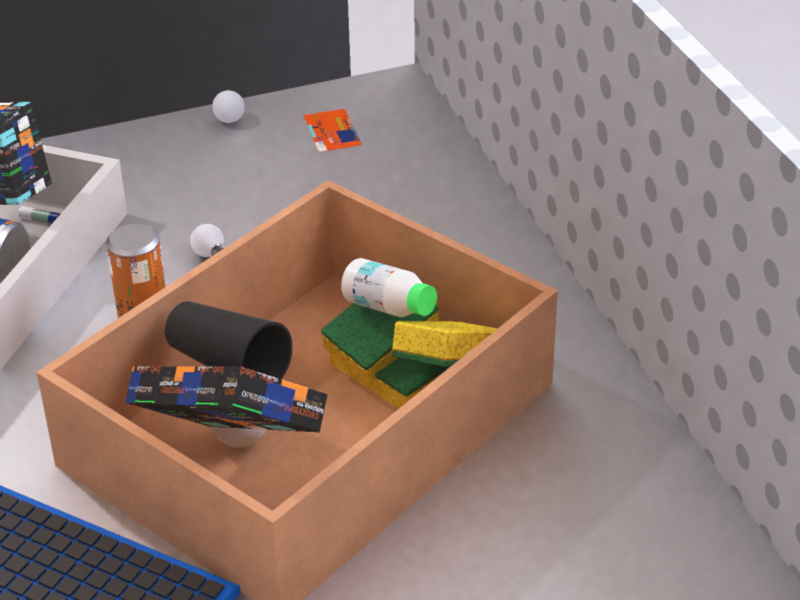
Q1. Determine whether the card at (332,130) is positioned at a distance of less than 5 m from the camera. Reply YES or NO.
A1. YES

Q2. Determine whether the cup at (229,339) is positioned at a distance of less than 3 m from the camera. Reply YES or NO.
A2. YES

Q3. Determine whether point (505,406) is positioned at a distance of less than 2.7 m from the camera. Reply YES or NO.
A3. YES

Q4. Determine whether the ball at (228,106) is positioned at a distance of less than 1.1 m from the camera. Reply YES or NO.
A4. NO

